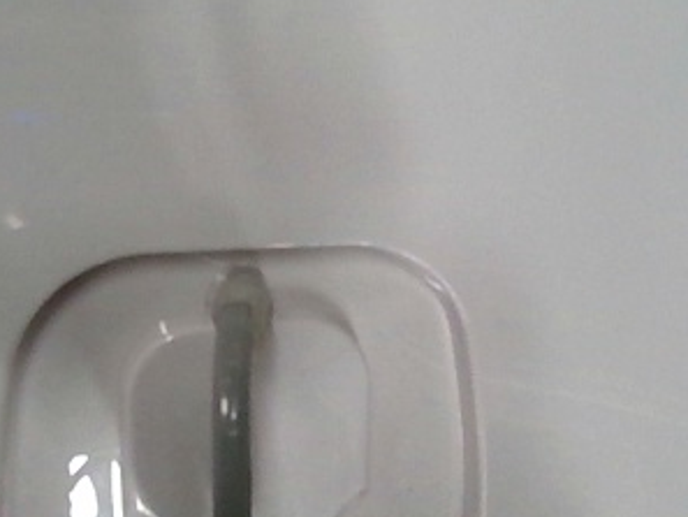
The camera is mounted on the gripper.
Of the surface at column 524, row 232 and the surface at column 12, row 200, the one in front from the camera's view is the surface at column 12, row 200.
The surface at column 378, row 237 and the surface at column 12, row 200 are 7.7 centimeters apart.
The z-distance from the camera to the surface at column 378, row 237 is 19.9 centimeters.
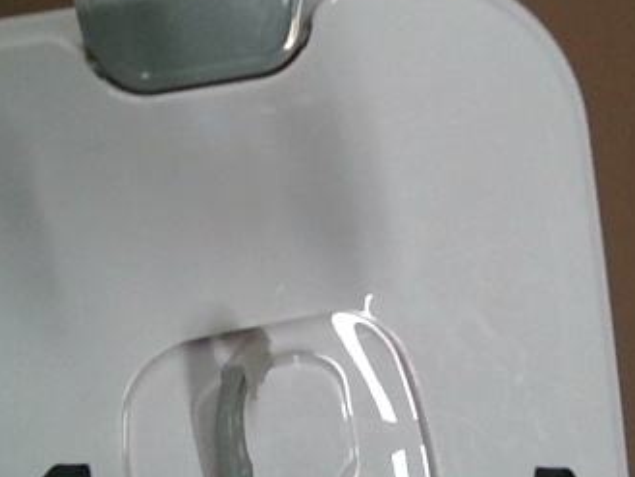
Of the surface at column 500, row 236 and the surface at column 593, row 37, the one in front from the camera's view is the surface at column 500, row 236.
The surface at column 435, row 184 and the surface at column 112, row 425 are 12.8 centimeters apart.
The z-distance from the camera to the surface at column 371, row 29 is 23.4 centimeters.
